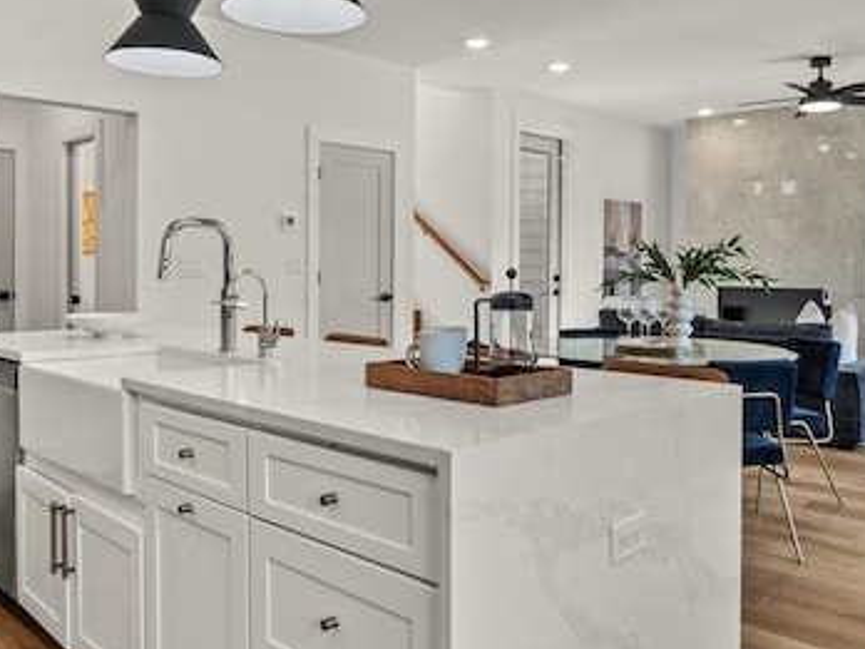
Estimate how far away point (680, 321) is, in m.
3.959
